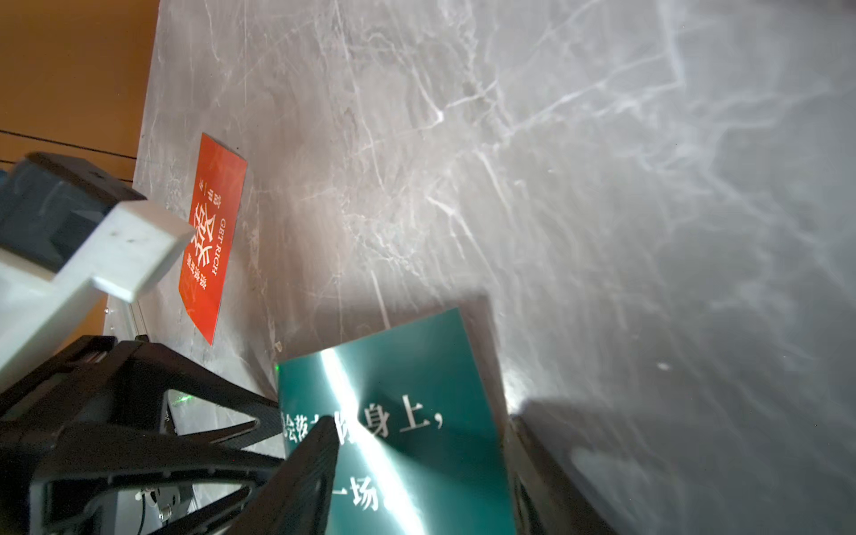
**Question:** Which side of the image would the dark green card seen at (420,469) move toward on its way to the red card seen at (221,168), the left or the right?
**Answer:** left

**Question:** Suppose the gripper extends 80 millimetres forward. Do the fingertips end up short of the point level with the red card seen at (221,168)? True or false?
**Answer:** true

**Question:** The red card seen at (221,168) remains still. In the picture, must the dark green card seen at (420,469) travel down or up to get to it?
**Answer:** up

